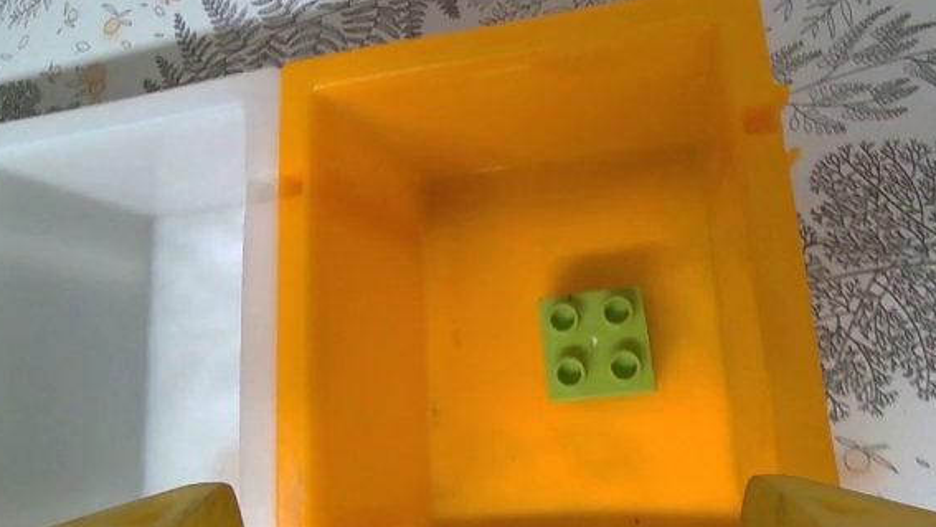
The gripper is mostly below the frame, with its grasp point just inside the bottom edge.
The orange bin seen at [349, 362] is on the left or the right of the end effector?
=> Left
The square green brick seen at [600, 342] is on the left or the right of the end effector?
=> Right
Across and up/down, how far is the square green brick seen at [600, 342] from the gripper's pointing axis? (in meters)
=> 0.03 m right, 0.03 m down
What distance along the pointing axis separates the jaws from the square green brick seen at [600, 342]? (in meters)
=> 0.09 m
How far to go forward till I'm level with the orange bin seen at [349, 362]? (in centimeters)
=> 7 cm
